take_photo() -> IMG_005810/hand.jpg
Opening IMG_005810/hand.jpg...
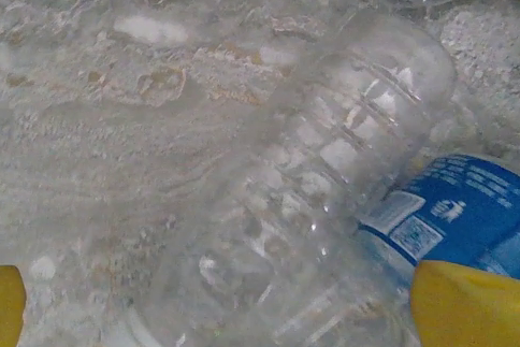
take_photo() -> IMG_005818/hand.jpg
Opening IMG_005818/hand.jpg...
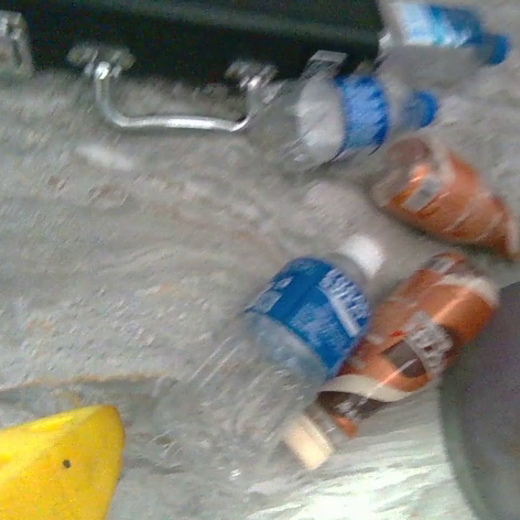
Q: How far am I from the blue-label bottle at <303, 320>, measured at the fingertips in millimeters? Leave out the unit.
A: 134
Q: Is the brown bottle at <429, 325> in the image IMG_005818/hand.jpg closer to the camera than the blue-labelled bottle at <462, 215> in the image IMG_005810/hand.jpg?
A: No.
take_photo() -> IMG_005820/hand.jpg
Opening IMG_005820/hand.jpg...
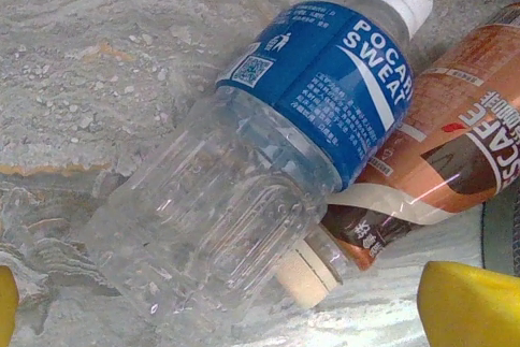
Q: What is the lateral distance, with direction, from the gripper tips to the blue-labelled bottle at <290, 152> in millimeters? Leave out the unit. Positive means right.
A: +24
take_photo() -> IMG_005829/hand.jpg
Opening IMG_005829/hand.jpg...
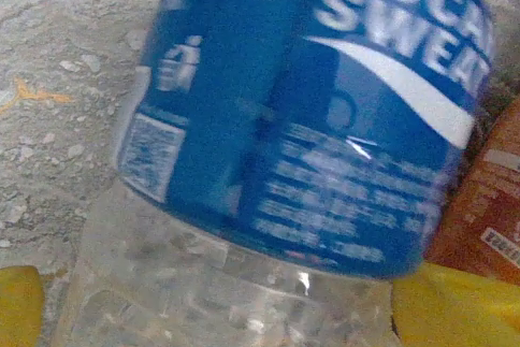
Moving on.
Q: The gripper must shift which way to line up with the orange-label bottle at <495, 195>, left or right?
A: right
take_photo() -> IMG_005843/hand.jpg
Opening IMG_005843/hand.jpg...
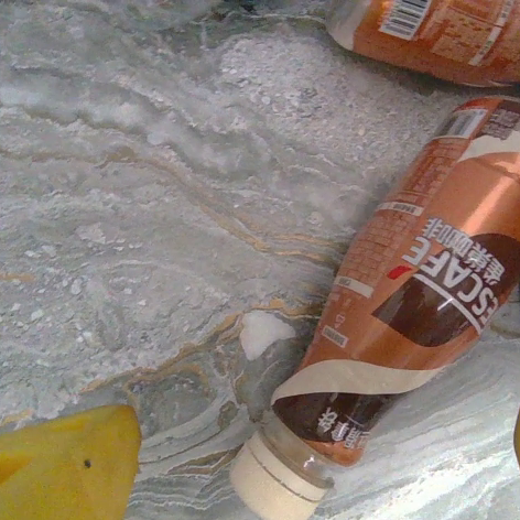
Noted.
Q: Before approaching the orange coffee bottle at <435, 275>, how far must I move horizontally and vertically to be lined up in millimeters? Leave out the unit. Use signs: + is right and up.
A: +34, +11
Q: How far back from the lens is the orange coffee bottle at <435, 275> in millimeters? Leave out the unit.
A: 134
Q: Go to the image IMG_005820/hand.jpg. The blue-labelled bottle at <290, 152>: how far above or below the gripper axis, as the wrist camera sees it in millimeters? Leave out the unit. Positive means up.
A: +6
